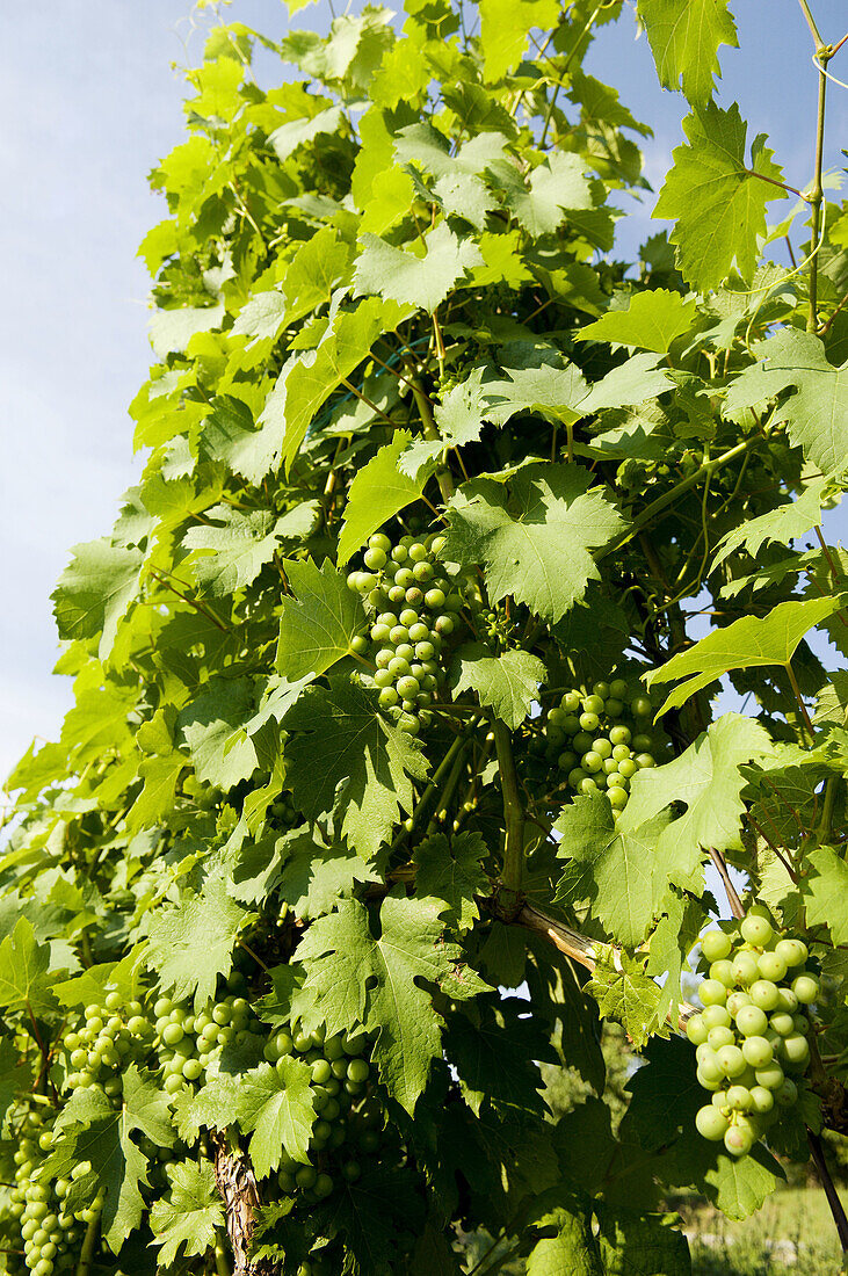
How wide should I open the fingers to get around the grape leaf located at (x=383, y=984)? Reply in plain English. About 14.6 cm across.
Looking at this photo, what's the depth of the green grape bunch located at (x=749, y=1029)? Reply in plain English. 61.3 cm from the camera.
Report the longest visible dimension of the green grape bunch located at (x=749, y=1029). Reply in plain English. Best guess, 15.0 cm.
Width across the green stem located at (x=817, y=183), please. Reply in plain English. 0.5 cm wide.
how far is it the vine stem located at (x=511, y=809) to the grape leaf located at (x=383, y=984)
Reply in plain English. I get 17.1 cm.
